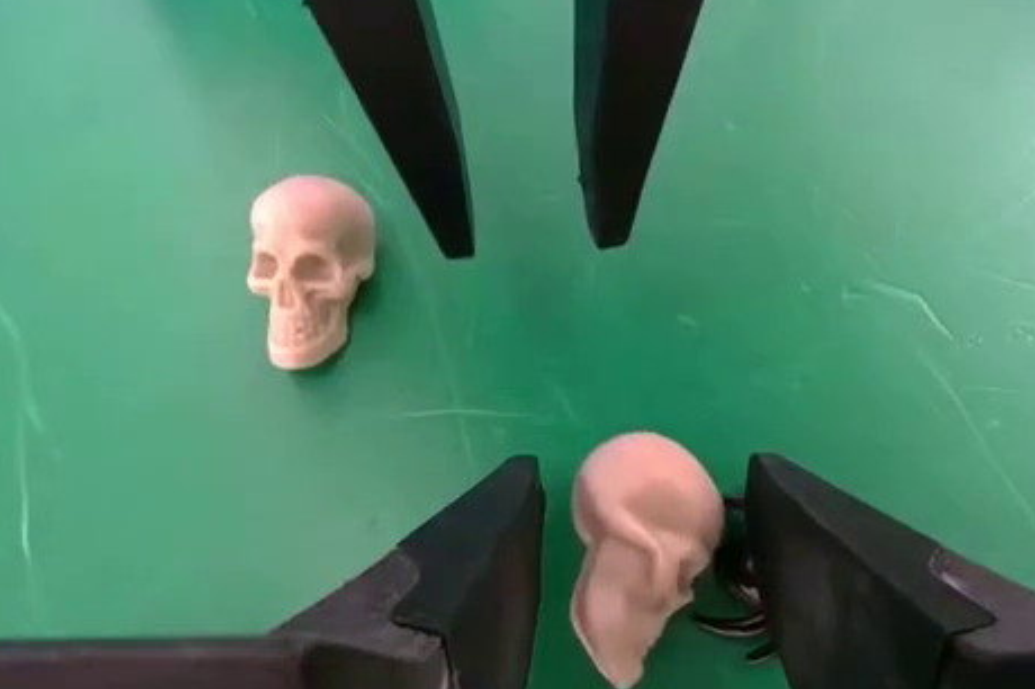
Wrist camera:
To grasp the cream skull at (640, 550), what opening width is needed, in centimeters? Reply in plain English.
A grasp on the cream skull at (640, 550) requires a jaw opening of about 1.9 centimeters.
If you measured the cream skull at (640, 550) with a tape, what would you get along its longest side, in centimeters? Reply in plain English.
A ruler laid along the cream skull at (640, 550) would read about 3.2 centimeters.
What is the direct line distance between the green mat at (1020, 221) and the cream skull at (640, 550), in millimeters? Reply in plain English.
From the green mat at (1020, 221) to the cream skull at (640, 550) it is 91 millimeters.
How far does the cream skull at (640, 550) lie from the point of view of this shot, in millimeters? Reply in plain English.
Seen from the camera, the cream skull at (640, 550) lies at a depth of 103 millimeters.
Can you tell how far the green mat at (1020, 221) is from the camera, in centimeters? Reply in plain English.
The z-distance from the camera to the green mat at (1020, 221) is 12.9 centimeters.
